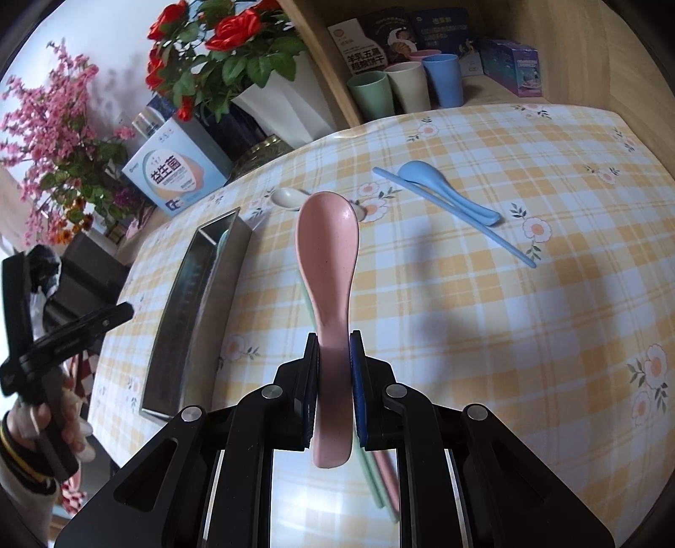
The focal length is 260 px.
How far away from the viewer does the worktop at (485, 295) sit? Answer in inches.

~7.0 in.

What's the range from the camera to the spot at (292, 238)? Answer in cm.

~30.8 cm.

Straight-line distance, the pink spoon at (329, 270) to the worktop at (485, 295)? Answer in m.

~0.128 m.

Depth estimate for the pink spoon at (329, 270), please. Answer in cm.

~13.8 cm.

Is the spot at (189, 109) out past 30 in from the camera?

No.

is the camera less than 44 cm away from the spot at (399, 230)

Yes.

